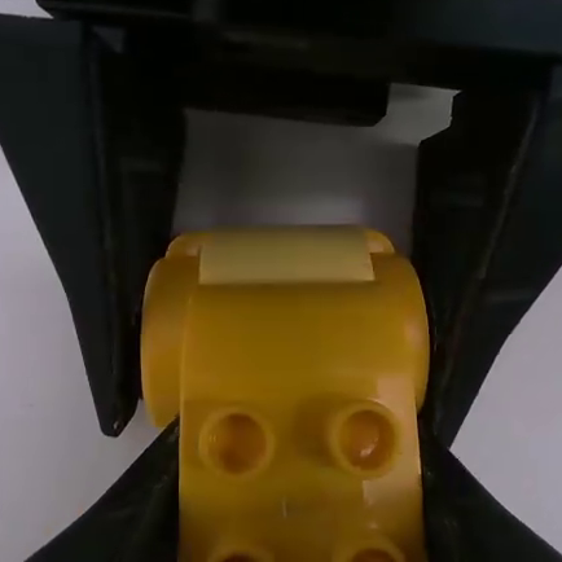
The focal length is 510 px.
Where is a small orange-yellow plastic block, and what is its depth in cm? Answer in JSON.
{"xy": [285, 336], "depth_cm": 7.2}
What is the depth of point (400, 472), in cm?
6.6
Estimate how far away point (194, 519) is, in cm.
6.5
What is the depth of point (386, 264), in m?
0.085
